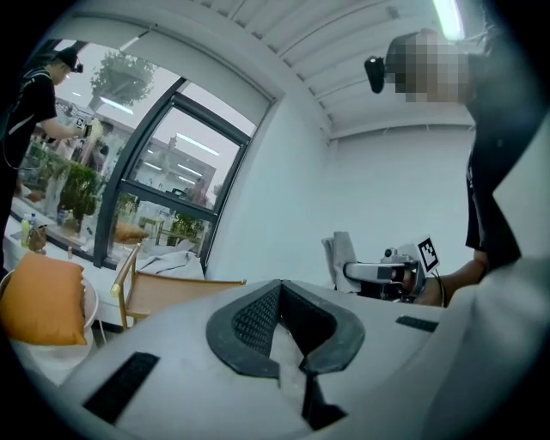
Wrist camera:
Tell me how far into the scene the spot at 205,216 sits, measured from the camera. (in inches)
41.0in
Please give distance of the light wooden shelf table located at 172,296 from the spot at 185,169. (in inches)
37.1in
Which is more close to camera, the light wooden shelf table located at 172,296 or the spot at 173,155?
the light wooden shelf table located at 172,296
From where this photo was taken, how far away is the spot at 189,216, in inches?
40.5in
Give me the range from the camera to the spot at 185,169. (in inches)
36.0in
depth from camera for the spot at 281,210
(in inches)
48.0in
